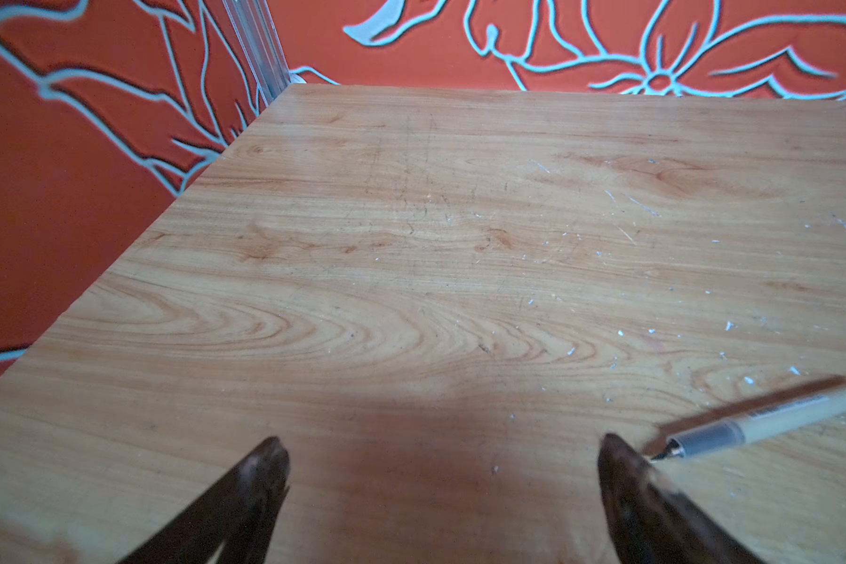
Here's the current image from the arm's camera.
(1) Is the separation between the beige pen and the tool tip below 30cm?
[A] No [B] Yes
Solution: [B] Yes
